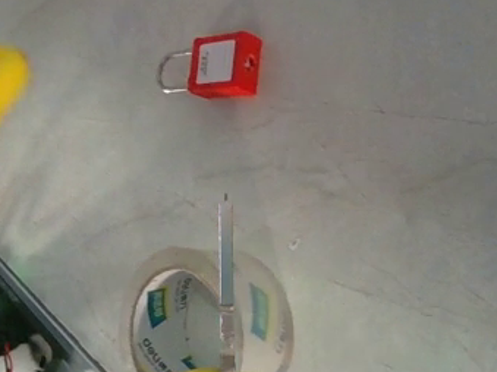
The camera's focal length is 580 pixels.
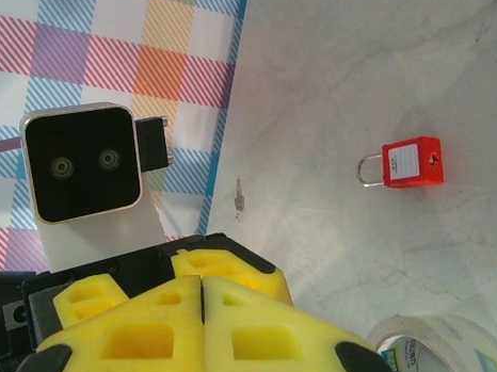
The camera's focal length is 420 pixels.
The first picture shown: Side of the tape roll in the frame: left.
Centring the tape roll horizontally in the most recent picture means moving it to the left.
